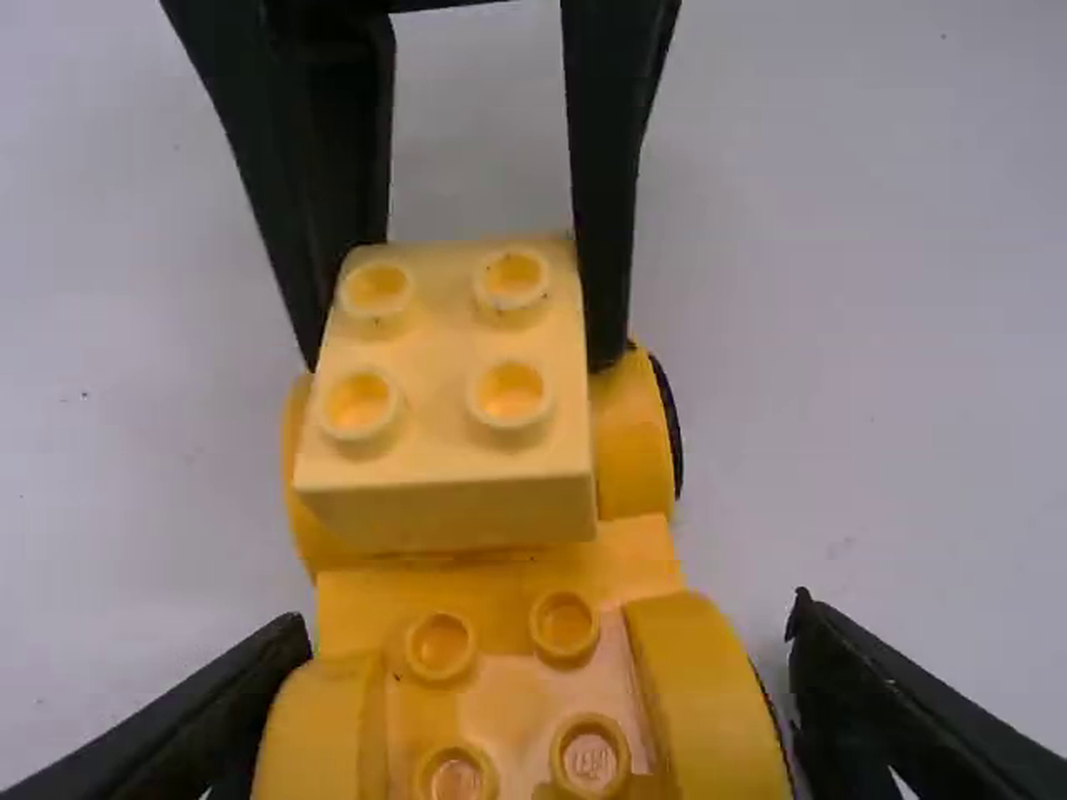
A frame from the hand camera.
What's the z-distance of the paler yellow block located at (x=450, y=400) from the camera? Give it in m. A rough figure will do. I'd say 0.07 m.
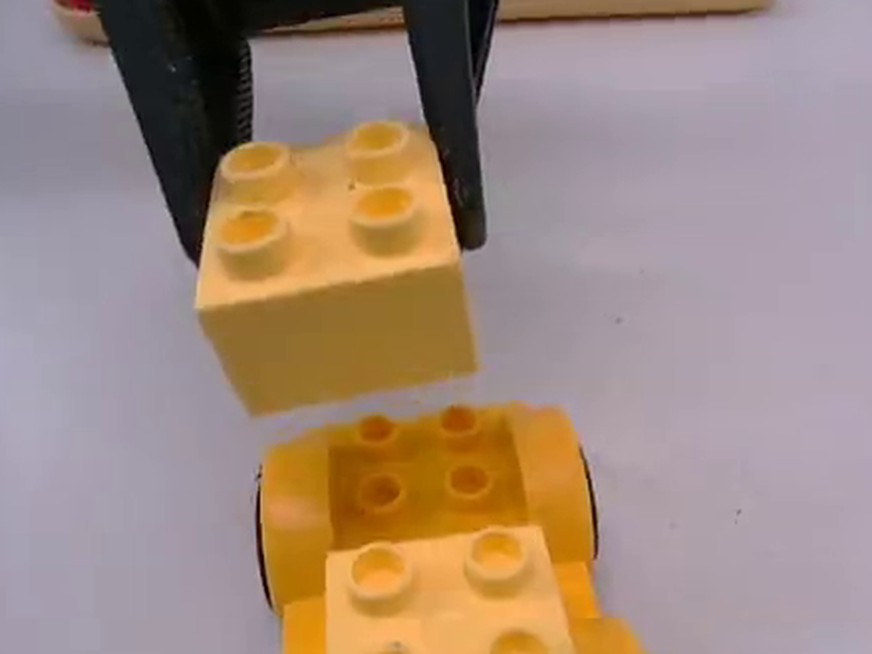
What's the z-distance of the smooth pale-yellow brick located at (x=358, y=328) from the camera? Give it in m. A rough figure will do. I'd say 0.10 m.
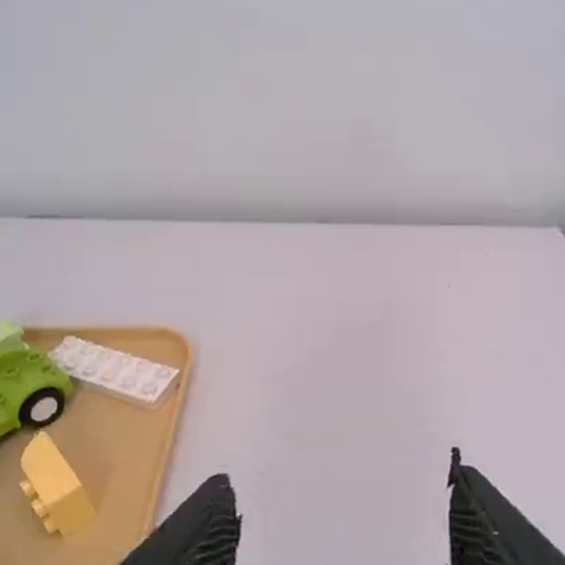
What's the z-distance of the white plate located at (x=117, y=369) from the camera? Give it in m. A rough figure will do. I'd say 0.38 m.
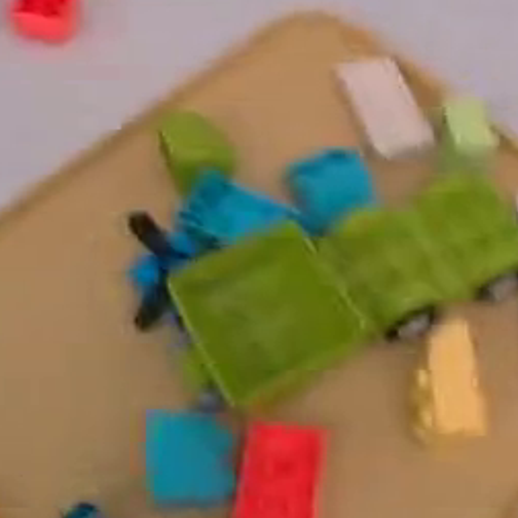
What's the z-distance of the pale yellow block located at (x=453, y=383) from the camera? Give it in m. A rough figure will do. I'd say 0.33 m.
